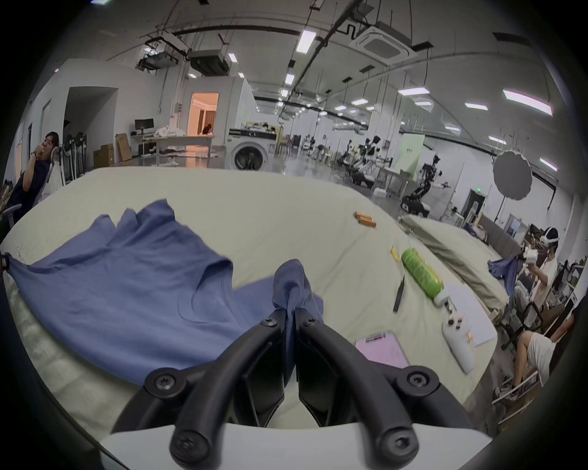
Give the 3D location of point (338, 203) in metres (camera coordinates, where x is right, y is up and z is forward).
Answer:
(0.194, 0.140, 0.744)

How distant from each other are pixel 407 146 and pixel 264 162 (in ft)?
15.832

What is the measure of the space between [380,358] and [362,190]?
4597 millimetres

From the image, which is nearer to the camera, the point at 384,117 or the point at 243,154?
the point at 243,154

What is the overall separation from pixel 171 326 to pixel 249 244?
0.228m

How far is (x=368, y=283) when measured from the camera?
330 millimetres

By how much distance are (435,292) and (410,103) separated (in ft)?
34.658

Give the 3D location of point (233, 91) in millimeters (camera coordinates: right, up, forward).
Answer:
(-2266, 5374, 4737)

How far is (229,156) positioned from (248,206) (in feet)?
5.623

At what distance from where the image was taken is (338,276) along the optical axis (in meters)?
0.334

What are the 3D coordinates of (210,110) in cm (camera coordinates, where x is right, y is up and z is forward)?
(-343.8, 517.0, 542.5)

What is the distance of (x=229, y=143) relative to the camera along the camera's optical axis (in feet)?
5.864

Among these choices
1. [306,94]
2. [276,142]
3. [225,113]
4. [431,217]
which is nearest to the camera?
[276,142]

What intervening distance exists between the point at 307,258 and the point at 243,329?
21.5 centimetres

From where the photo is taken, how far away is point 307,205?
0.642 m

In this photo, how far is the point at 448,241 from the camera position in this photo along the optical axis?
1.065 meters

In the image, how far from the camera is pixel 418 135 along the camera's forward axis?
3.655 meters

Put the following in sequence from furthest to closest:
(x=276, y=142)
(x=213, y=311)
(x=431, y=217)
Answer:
(x=431, y=217), (x=276, y=142), (x=213, y=311)

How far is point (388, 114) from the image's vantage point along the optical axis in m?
5.121

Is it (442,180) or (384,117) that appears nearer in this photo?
(442,180)

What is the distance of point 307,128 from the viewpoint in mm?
6731

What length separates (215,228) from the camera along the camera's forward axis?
0.393m

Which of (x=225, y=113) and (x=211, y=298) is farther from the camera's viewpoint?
(x=225, y=113)
